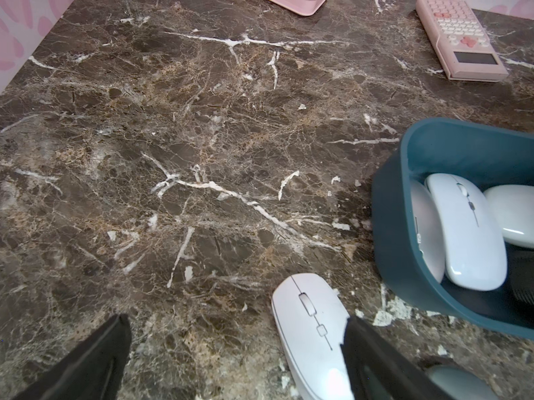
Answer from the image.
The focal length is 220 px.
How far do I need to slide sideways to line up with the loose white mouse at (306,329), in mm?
55mm to the right
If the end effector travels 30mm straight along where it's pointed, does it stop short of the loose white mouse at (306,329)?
yes
